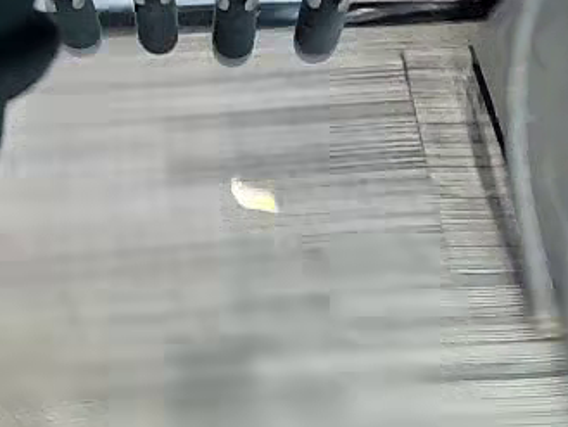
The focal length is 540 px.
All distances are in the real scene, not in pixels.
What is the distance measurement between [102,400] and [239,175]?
0.297 m

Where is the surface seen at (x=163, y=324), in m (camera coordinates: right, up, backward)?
(-0.133, -0.121, -0.589)

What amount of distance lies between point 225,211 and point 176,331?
150mm

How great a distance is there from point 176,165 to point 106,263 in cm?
14.9

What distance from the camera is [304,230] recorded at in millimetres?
656

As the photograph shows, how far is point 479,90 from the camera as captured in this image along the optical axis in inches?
30.00

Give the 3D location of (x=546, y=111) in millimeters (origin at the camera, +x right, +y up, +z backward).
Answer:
(284, 115, -652)

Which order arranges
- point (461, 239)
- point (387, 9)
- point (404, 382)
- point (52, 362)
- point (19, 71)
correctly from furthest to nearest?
point (387, 9), point (461, 239), point (404, 382), point (52, 362), point (19, 71)

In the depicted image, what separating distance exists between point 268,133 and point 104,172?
0.700ft

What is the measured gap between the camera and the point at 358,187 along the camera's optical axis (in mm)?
688

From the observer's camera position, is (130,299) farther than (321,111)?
No

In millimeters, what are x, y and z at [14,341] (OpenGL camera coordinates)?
(-287, -138, -553)

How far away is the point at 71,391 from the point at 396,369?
1.125ft

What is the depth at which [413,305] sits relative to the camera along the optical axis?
64.8cm

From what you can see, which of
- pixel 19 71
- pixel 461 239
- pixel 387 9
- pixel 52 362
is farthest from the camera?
pixel 387 9

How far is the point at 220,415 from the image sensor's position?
571 millimetres

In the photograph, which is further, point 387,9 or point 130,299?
point 387,9

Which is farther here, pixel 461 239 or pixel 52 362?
pixel 461 239

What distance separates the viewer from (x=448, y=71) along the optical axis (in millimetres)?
770

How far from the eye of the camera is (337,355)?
614 mm

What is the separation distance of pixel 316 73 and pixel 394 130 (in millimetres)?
127

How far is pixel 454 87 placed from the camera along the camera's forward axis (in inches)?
29.98

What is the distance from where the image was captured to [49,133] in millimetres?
644
